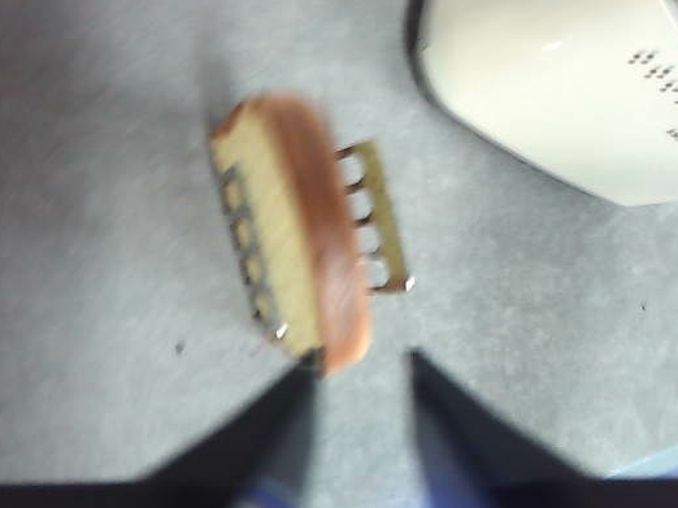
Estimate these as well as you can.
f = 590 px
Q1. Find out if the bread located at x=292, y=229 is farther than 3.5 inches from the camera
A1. yes

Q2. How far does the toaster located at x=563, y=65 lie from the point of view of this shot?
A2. about 11.3 inches

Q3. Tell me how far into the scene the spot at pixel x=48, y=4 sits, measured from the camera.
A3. about 11.1 inches

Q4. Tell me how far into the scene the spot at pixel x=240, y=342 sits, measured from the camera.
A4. about 12.6 inches

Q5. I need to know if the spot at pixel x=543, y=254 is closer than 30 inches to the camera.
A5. yes

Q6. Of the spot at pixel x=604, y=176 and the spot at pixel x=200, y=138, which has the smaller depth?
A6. the spot at pixel x=200, y=138

